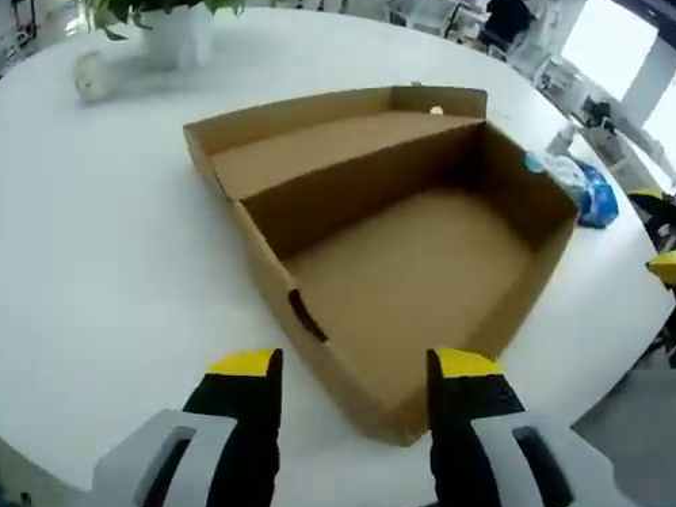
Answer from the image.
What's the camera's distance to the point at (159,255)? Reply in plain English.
Estimated at 21.5 cm.

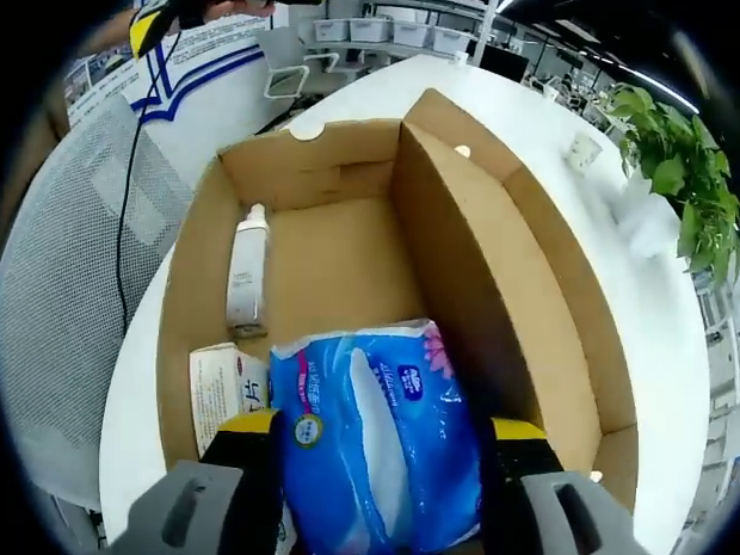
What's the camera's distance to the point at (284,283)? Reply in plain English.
Estimated at 19.2 cm.

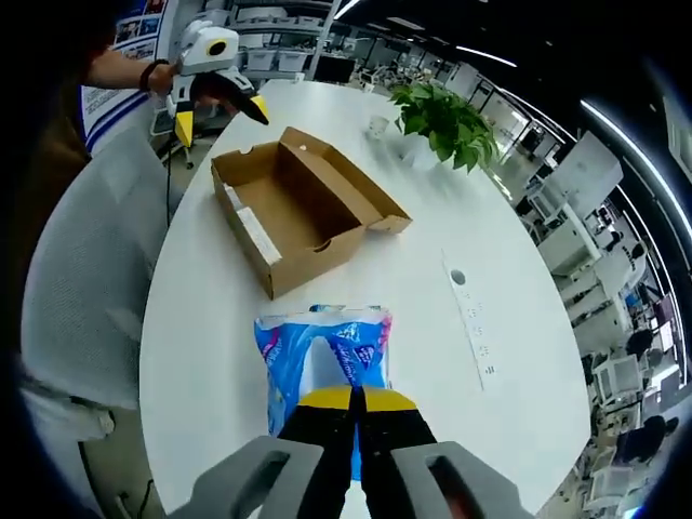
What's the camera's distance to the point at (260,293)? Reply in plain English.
Estimated at 32.0 cm.

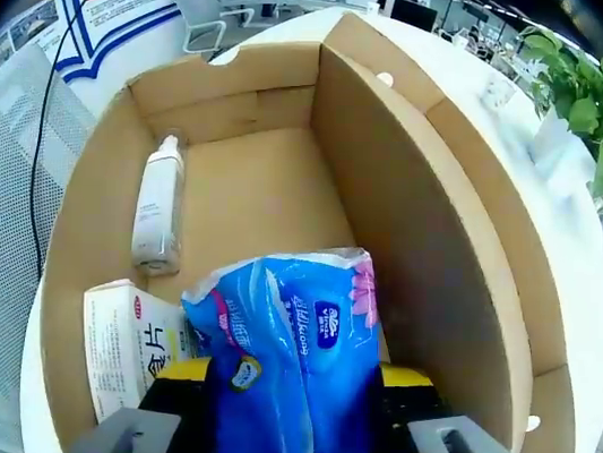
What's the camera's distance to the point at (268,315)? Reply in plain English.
Estimated at 7.8 cm.

